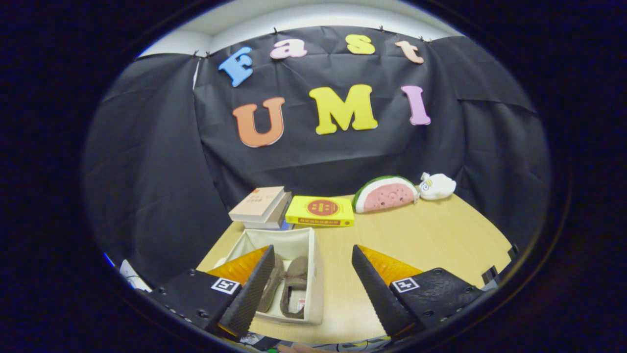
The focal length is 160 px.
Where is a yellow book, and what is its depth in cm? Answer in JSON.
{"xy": [321, 211], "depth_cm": 61.8}
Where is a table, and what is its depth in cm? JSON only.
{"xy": [422, 236], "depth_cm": 43.8}
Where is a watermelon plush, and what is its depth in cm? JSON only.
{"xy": [386, 194], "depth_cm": 61.9}
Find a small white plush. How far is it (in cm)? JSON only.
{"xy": [437, 186], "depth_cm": 59.1}
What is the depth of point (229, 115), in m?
0.857
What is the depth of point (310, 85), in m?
0.778
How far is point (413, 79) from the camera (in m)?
0.686
